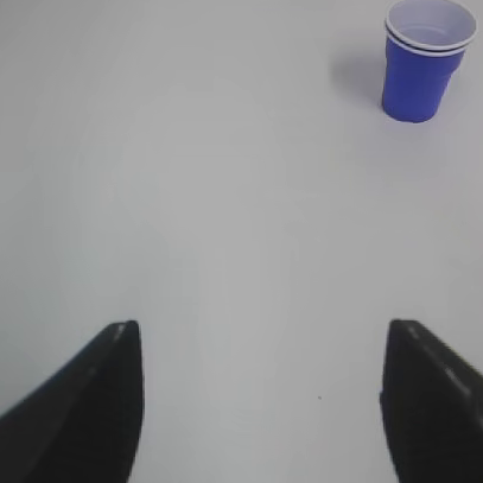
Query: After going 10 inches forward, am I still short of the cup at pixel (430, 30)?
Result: yes
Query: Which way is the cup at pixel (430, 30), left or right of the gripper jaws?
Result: right
